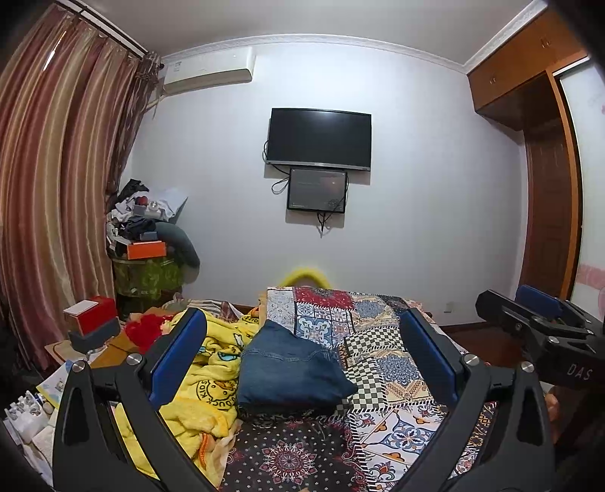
Depth ordering question: the crumpled yellow blanket at (212, 374) in front of pixel (318, 249) relative to the camera? Write 1 for yes and 0 for no. 1
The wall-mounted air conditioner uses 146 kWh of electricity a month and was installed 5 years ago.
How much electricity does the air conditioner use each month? The air conditioner uses 146 kWh of electricity each month.
Quick one: depth of the patchwork bedspread at (382, 352)? A rough figure will do. 2 feet
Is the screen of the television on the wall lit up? No, the television's screen is dark.
please estimate depth for the TV at (320, 137)
A rough figure will do. 5 feet
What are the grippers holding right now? The grippers aren't holding anything.
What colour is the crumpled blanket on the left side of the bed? Yellow
